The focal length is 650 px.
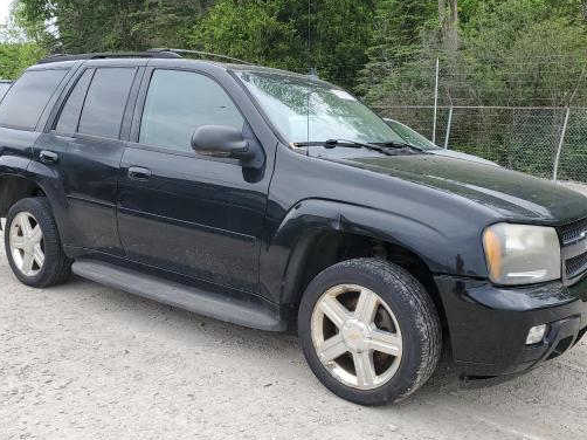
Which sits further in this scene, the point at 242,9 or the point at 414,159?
the point at 242,9

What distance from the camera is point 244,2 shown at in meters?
24.9

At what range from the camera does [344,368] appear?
11.4ft

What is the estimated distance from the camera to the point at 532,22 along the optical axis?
1691 cm

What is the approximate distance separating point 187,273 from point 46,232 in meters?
1.54

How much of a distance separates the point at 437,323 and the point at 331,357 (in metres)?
0.61

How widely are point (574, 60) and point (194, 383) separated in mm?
14144

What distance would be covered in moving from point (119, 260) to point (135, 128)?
0.91 m

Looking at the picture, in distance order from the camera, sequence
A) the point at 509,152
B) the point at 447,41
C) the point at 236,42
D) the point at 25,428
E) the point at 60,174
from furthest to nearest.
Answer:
the point at 236,42
the point at 447,41
the point at 509,152
the point at 60,174
the point at 25,428

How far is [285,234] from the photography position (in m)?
3.52

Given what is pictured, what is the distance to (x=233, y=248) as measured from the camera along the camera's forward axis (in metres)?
3.76

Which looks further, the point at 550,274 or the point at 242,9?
the point at 242,9

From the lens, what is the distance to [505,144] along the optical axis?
1516 centimetres

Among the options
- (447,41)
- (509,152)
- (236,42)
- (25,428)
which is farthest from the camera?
(236,42)

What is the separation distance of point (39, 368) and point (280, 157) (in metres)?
1.83

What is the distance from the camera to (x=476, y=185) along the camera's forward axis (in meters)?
3.40

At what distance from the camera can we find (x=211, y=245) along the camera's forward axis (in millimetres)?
3864

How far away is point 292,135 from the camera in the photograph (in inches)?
150

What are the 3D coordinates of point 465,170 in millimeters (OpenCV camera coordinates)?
(1011, -291, 3818)

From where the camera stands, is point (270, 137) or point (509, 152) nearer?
point (270, 137)

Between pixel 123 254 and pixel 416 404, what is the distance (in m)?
2.21

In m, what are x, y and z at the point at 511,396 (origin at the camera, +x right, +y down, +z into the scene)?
(1.21, 0.98, 3.58)

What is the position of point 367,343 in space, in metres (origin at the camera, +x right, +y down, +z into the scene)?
(0.37, 0.62, 3.26)
